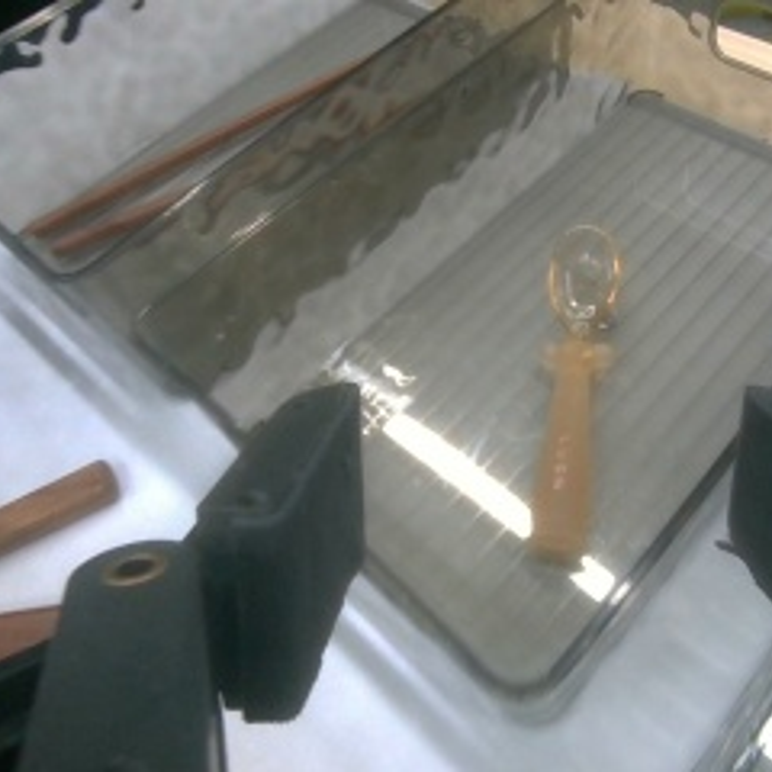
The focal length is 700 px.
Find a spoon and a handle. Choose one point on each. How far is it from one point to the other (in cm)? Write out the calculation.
Spoon: pixel (587, 262), depth ≈ 28.1 cm
Handle: pixel (558, 538), depth ≈ 23.0 cm
Gap in the image plane ≈ 10.2 cm
Depth gap = 28.1 - 23.0 = 5.1 cm
Total distance = sqrt(gap in the image plane^2 + depth gap^2) = sqrt(10.2^2 + 5.1^2) = 11.4 cm
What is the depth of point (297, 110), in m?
0.243
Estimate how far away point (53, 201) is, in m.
0.340
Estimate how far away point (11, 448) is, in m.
0.274
